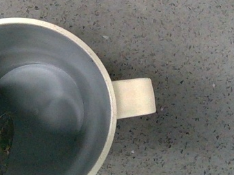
Looking at this frame, how far are the fingertips from the ribbed cream cup at (16, 89)? Answer: Roughly 12.1cm
